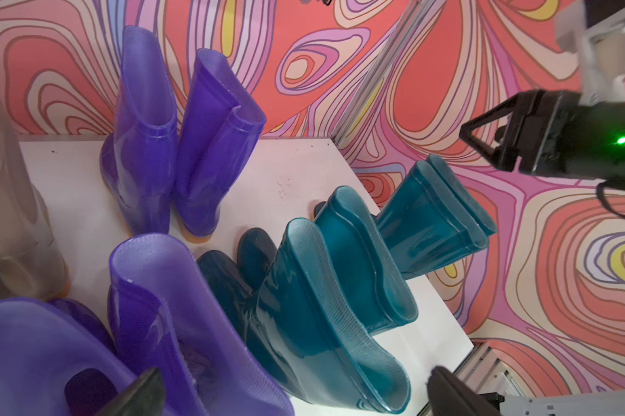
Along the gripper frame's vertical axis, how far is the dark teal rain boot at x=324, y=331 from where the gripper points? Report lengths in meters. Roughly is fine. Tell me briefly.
Shift 0.08 m down.
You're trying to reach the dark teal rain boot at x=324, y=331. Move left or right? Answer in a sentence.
To reach the dark teal rain boot at x=324, y=331, the hand has to go right.
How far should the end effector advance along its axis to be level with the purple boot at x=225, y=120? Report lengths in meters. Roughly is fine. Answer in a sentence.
Ignoring sideways offset, the purple boot at x=225, y=120 is ahead of the fingertips along the gripper's axis by 0.31 m.
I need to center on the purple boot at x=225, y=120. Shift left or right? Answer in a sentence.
The lateral correction needed for the purple boot at x=225, y=120 is to the left.
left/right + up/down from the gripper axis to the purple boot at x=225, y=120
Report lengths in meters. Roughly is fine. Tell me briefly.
Move the gripper 0.09 m left and 0.05 m up.
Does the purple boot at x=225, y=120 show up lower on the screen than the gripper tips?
No.
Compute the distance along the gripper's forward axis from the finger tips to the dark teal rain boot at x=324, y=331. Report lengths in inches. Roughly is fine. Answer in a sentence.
The forward offset of the dark teal rain boot at x=324, y=331 from the gripper's fingertips along the tool axis is 4 in.
